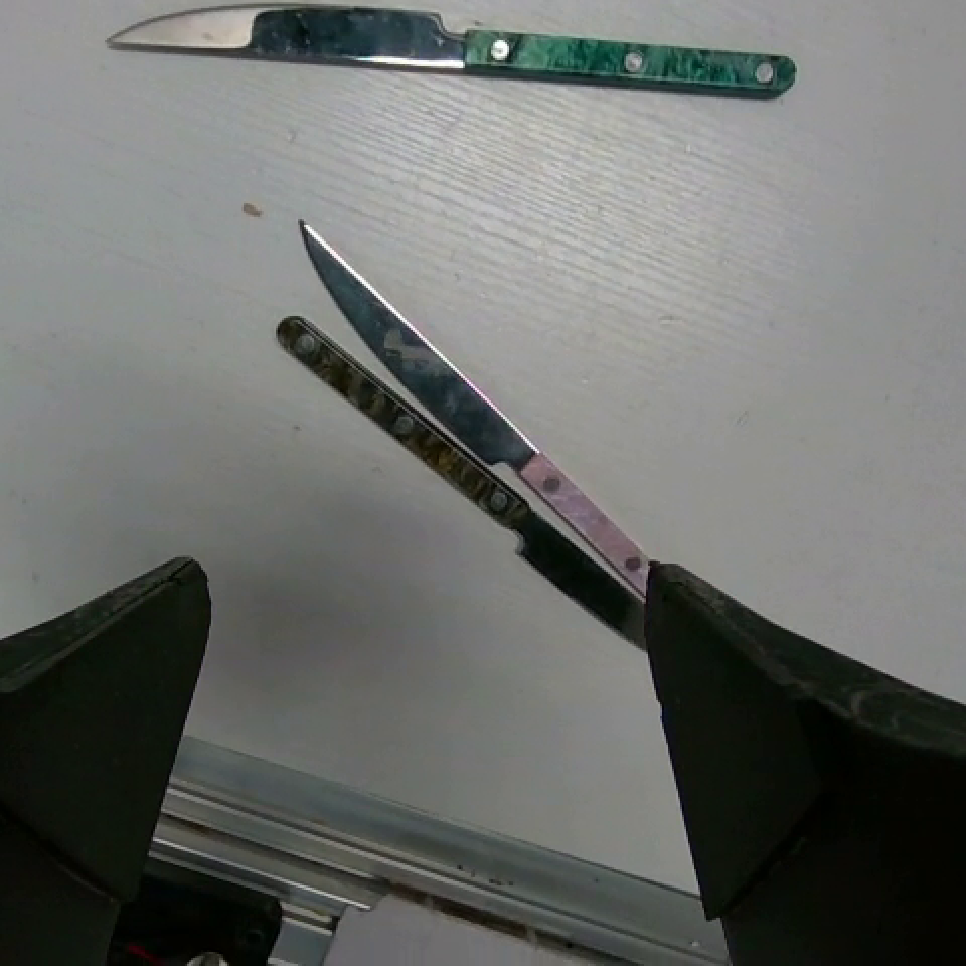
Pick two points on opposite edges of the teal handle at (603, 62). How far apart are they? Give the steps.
Actual size ≈ 11.6 cm
Opposite edges: (466, 51), (793, 78)
Apparent size = √((793 − 466)² + (78 − 51)²) = 328 px
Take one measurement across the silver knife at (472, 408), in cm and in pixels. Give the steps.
Actual size ≈ 1.8 cm
Opposite edges: (451, 431), (485, 396)
Apparent size = √((485 − 451)² + (431 − 396)²) = 49 px
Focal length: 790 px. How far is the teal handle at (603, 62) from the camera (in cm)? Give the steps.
Depth = focal length × actual size / apparent size = 790 × 11.6 / 328 = 27.9 cm
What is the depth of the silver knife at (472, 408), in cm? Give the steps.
Depth = focal length × actual size / apparent size = 790 × 1.8 / 49 = 29.0 cm
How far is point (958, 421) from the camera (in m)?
0.310
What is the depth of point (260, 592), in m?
0.314
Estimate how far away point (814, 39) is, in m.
0.276
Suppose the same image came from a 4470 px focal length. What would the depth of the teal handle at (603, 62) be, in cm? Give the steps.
Depth = focal length × actual size / apparent size = 4470 × 11.6 / 328 = 158.1 cm
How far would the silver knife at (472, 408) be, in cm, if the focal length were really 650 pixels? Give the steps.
Depth = focal length × actual size / apparent size = 650 × 1.8 / 49 = 23.9 cm
